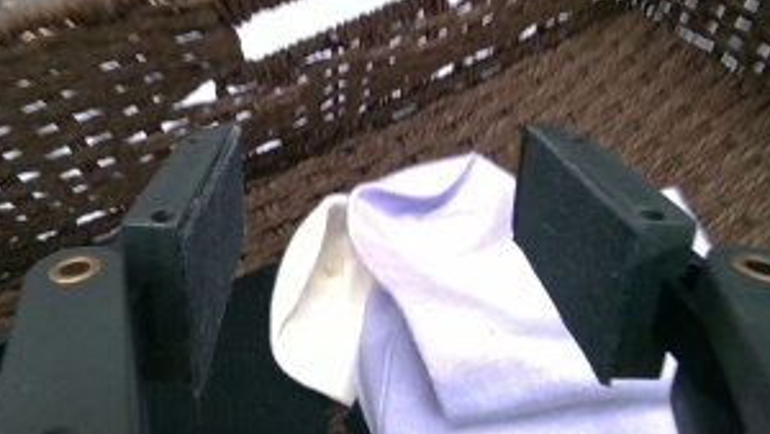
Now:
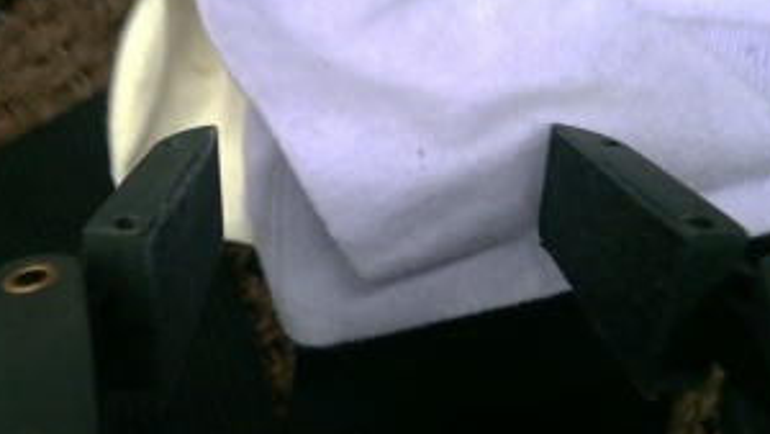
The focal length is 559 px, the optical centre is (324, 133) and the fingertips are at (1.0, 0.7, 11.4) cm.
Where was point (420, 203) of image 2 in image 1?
[489, 364]
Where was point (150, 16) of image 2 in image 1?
[316, 227]
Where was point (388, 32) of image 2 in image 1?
[469, 265]
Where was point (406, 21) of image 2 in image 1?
[482, 262]
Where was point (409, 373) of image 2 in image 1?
out of view
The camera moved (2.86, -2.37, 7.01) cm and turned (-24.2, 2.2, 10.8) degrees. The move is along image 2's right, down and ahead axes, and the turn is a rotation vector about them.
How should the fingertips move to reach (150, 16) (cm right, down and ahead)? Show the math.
In image 1: (316, 227)
Lens distortion: small
Without the rotation = (316, 227) rotated by (24.2, -2.2, -10.8) degrees = (289, -10)
Parallax in x = 289 - 150 = 139 px
Pixels from centre = 289 - 324 = -35 px
Depth = (focal length * move right - pixels from centre * move ahead) / parallax = (559 * 2.86 - (-35) * 7.01) / 139 = (1598.74 - (-245.35)) / 139 = 1844.09 / 139 = 13.3 cm
Right of the camera = (x - centre x) * depth / focal length = (150 - 324) * 13.3 / 559 = -4.1 cm
Down from the camera = (y - centre y) * depth / focal length = (16 - 133) * 13.3 / 559 = -2.8 cm
Offset = (right, down, depth) - fingertips = (-4.1, -2.8, 13.3) - (1.0, 0.7, 11.4) = (-5.1, -3.5, 1.9) cm
Would the fingertips close on that exact spot? no
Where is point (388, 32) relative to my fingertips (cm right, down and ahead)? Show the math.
In image 1: (469, 265)
Lens distortion: small
Without the rotation = (469, 265) rotated by (24.2, -2.2, -10.8) degrees = (446, -1)
Parallax in x = 446 - 388 = 58 px
Pixels from centre = 446 - 324 = 122 px
Depth = (focal length * move right - pixels from centre * move ahead) / parallax = (559 * 2.86 - 122 * 7.01) / 58 = (1598.74 - 855.22) / 58 = 743.52 / 58 = 12.8 cm
Right of the camera = (x - centre x) * depth / focal length = (388 - 324) * 12.8 / 559 = 1.5 cm
Down from the camera = (y - centre y) * depth / focal length = (32 - 133) * 12.8 / 559 = -2.3 cm
Offset = (right, down, depth) - fingertips = (1.5, -2.3, 12.8) - (1.0, 0.7, 11.4) = (0.5, -3.0, 1.4) cm
Would the fingertips close on that exact spot? no
